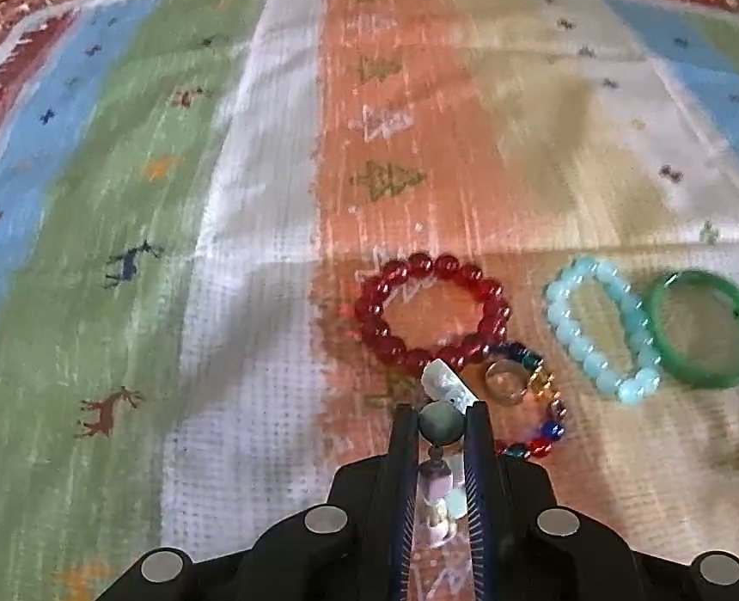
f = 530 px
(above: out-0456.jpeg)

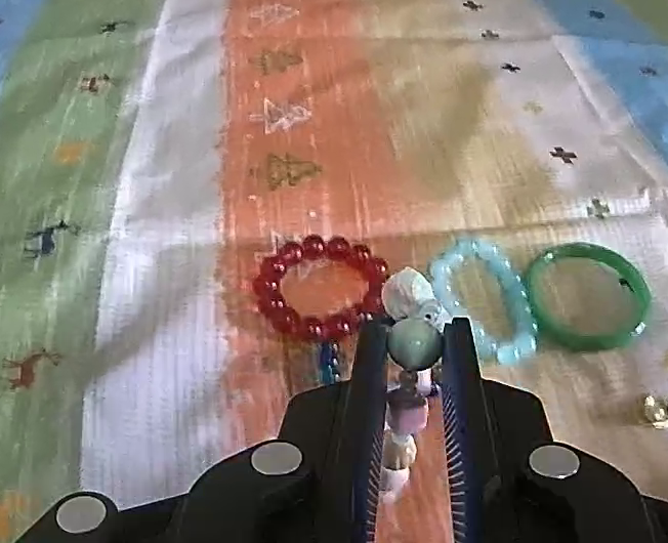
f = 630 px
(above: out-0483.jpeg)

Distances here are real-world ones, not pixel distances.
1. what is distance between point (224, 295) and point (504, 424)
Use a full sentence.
distance from point (224, 295) to point (504, 424) is roughly 252 mm
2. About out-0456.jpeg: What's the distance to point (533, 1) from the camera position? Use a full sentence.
Relative to the camera, point (533, 1) sits at a depth of 476 mm.
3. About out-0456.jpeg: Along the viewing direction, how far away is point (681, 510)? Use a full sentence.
The camera is separated from point (681, 510) by 185 mm.
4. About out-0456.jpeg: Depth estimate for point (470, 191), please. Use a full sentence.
The image puts point (470, 191) at a depth of 297 mm.
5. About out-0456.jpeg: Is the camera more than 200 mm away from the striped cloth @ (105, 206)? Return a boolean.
True
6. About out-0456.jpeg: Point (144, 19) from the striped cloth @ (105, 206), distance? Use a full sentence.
Point (144, 19) and the striped cloth @ (105, 206) are 289 mm apart.
